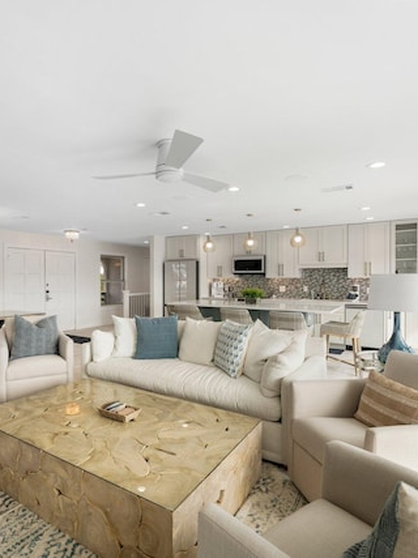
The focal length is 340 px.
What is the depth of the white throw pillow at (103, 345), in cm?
354.5
